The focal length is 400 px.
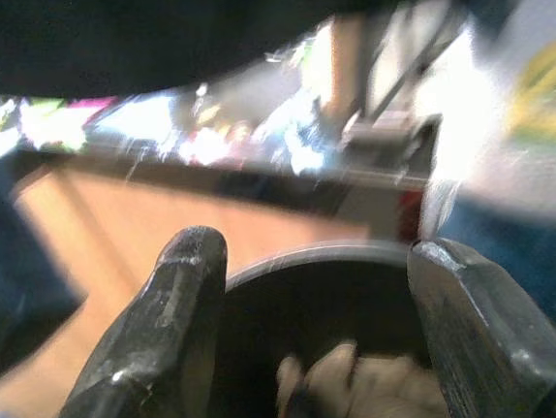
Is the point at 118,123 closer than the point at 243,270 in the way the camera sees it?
No

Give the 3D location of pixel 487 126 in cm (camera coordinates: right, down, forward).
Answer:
(16.1, -6.3, 29.6)

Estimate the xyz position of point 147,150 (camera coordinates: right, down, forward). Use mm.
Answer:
(-286, -128, 864)

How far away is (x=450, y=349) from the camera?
7.8cm

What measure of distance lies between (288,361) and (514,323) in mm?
378

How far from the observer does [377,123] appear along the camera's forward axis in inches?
23.62

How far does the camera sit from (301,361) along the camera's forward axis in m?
0.418

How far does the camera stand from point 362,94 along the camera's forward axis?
1.598ft

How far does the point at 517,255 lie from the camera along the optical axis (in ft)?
1.189

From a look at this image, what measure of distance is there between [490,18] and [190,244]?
0.264 meters

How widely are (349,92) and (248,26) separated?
1.222 ft

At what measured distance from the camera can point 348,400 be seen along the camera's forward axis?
14.97 inches

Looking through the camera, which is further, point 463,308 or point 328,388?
point 328,388

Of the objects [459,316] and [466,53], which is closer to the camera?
[459,316]

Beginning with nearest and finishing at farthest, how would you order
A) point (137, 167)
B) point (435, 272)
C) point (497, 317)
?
point (497, 317) < point (435, 272) < point (137, 167)

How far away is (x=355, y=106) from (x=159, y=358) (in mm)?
491

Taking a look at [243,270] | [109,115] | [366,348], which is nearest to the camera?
[243,270]

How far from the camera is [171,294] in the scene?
6.6 centimetres

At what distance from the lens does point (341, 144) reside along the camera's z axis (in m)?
0.632

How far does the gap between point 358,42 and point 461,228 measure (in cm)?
23.9

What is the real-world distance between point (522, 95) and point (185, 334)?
0.949 ft

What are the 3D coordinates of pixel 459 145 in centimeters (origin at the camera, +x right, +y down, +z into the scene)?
(16.1, -5.6, 34.3)

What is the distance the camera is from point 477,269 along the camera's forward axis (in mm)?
73
